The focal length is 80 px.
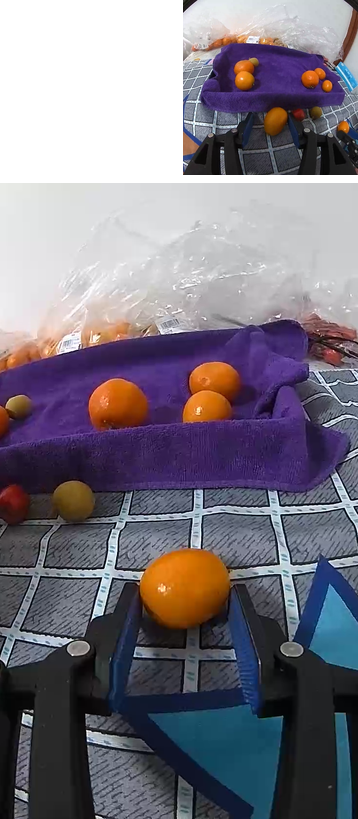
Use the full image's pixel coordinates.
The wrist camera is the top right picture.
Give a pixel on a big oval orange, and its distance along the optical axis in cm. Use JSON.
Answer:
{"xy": [275, 122], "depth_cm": 9.6}

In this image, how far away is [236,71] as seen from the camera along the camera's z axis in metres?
0.151

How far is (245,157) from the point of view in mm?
73

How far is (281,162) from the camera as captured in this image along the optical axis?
7.5 cm

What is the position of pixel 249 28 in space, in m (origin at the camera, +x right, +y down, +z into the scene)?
(-0.090, -0.261, 0.291)

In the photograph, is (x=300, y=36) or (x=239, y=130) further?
(x=300, y=36)

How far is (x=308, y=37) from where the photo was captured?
0.922 feet

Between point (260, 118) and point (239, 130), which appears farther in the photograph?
point (260, 118)

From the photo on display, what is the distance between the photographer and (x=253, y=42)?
303 millimetres

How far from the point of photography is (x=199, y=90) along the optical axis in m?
0.119

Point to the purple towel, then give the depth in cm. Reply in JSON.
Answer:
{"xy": [278, 64], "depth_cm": 23.3}

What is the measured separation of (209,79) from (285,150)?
0.156 m

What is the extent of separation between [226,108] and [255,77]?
0.092 m

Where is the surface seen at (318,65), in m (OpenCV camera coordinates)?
(0.179, -0.084, 0.264)

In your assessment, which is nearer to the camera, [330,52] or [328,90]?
[328,90]

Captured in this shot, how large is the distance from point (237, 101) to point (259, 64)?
0.139 m

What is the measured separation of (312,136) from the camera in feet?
0.199

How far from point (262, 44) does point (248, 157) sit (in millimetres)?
285

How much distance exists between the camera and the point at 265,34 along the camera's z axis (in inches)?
12.11

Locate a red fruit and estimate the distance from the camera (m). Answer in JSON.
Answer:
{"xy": [299, 114], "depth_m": 0.119}

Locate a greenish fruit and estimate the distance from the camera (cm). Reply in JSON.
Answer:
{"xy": [315, 112], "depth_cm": 13.0}
